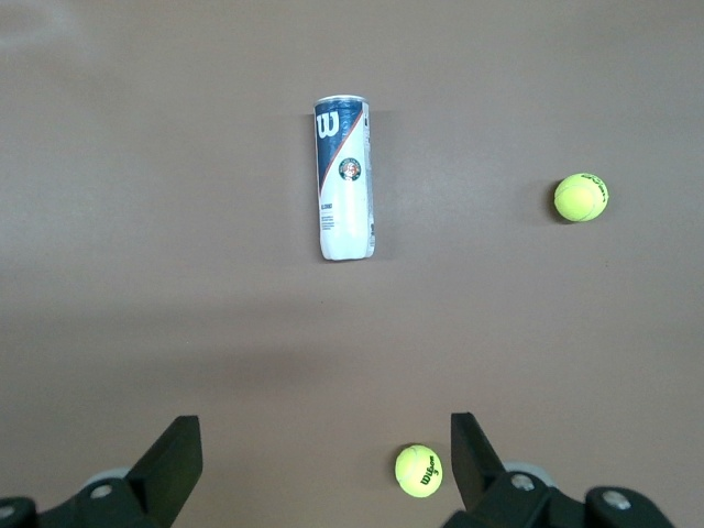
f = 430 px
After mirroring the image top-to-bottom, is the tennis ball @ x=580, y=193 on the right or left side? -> Right.
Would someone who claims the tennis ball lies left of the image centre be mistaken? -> Yes.
